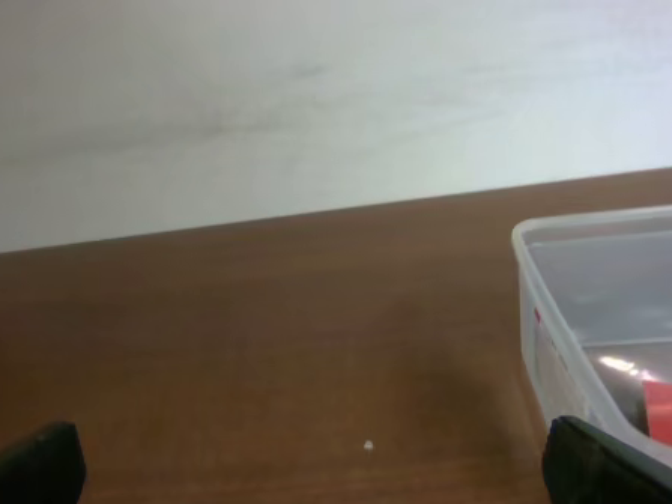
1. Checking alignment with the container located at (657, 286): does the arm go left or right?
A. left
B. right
B. right
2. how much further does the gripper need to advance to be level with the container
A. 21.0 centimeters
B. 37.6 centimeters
A. 21.0 centimeters
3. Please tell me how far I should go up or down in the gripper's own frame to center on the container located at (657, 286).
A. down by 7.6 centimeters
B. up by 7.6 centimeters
A. down by 7.6 centimeters
